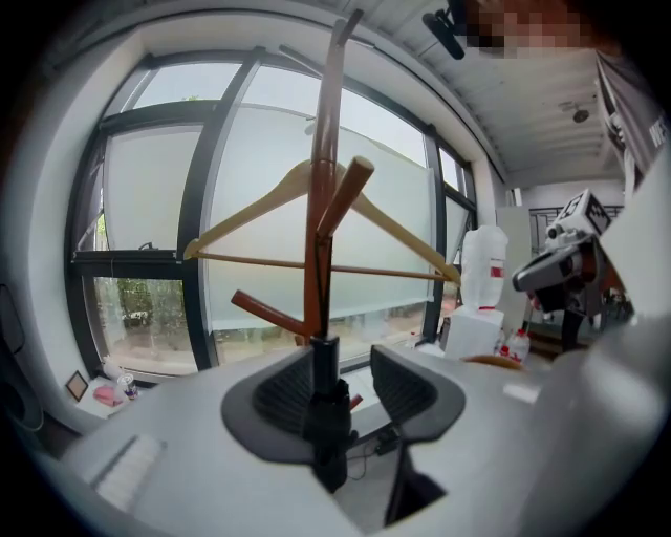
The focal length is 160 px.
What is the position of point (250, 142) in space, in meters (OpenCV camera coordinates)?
(-0.473, -0.682, 0.653)

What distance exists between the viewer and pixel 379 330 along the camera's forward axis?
117.3 centimetres

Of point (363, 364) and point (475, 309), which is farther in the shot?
point (363, 364)

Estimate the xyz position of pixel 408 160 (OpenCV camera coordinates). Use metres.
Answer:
(0.590, -0.901, 1.113)

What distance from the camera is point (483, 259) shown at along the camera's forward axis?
2.191 feet

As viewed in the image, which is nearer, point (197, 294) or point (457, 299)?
point (197, 294)

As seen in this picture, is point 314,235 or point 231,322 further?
point 231,322

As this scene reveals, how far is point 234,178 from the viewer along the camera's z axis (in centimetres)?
65.2

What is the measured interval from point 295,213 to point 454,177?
6.654 ft

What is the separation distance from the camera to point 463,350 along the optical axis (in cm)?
69.9

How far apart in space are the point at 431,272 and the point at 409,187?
757mm

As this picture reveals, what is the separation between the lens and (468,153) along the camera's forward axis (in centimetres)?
139.7

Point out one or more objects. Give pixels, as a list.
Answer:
- umbrella (327, 420)
- hanger (252, 215)

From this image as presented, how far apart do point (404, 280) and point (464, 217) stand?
4.357 ft

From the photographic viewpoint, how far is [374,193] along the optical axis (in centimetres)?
99.8

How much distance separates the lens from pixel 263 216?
735 millimetres

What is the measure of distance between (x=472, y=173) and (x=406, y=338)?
2261mm

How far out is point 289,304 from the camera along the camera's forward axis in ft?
2.712
